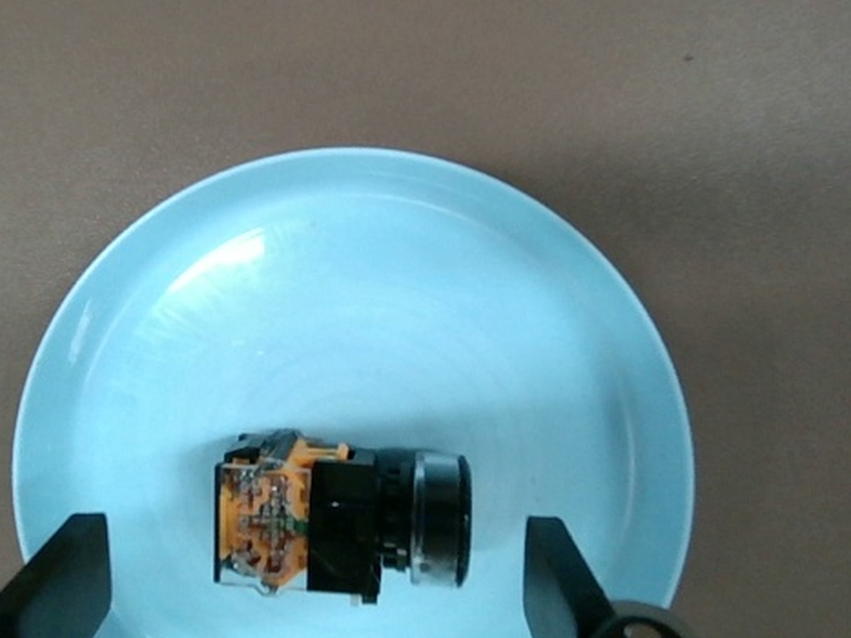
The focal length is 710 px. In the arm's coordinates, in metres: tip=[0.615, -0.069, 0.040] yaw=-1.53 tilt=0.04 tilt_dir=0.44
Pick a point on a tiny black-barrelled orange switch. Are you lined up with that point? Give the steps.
Tiny black-barrelled orange switch: pixel (339, 514)
Where the gripper would land: (321, 528)
Gap right in the picture ~ 0.005 m
Gap up in the picture ~ 0.003 m
Picture right, in the arm's axes = (cos(yaw), sin(yaw)) = (cos(-1.53), sin(-1.53)) = (0.041, -0.999)
Picture up, in the arm's axes = (-sin(yaw), cos(yaw)) = (0.999, 0.041)
Move = gap right * picture right + gap up * picture up = 0.005 * (0.041, -0.999) + 0.003 * (0.999, 0.041) = (0.003, -0.005) m
New position = tip + move = (0.615, -0.069) + (0.003, -0.005) = (0.618, -0.074) m
Distance to move = sqrt(0.003**2 + (-0.005)**2) = 0.006 m
Lined up (within 0.02 m)? 0.006 < 0.02, so yes
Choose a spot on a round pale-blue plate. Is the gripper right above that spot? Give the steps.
Round pale-blue plate: pixel (319, 265)
Where the gripper would land: (321, 528)
Gap right in the picture ~ 0.000 m
Gap up in the picture ~ 0.067 m
Picture right, in the arm's axes = (cos(yaw), sin(yaw)) = (cos(-1.53), sin(-1.53)) = (0.041, -0.999)
Picture up, in the arm's axes = (-sin(yaw), cos(yaw)) = (0.999, 0.041)
Move = gap right * picture right + gap up * picture up = 0.000 * (0.041, -0.999) + 0.067 * (0.999, 0.041) = (0.067, 0.003) m
New position = tip + move = (0.615, -0.069) + (0.067, 0.003) = (0.682, -0.066) m
Distance to move = sqrt(0.067**2 + 0.003**2) = 0.067 m
Lined up (within 0.02 m)? 0.067 >= 0.02, so no
